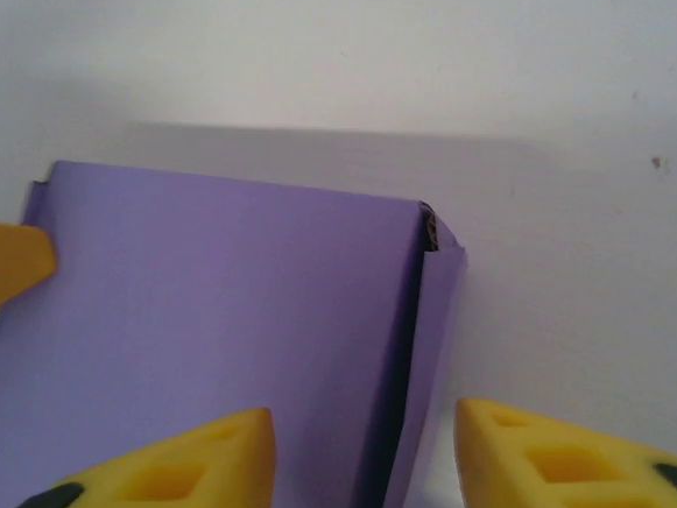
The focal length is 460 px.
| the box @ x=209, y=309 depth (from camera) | 13 cm. |
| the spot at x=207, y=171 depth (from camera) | 19 cm. |
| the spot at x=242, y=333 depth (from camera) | 12 cm. |
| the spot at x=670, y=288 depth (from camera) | 12 cm. |
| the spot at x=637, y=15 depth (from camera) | 13 cm. |
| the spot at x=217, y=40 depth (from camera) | 20 cm. |
